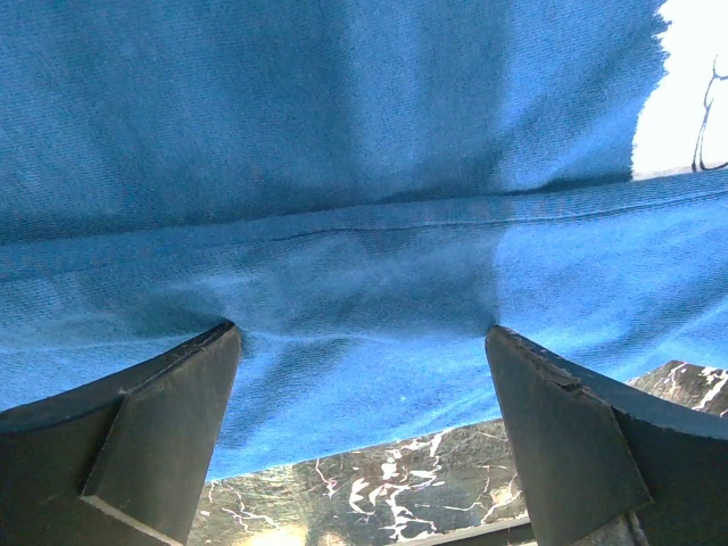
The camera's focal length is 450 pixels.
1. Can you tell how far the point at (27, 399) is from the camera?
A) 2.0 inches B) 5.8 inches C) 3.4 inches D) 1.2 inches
B
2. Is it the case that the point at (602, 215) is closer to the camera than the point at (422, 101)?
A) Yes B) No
B
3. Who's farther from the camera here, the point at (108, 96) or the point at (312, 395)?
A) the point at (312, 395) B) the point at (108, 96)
A
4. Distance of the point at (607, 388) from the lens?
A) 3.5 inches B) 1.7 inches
A
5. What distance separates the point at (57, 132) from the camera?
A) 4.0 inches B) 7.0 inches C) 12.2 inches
A
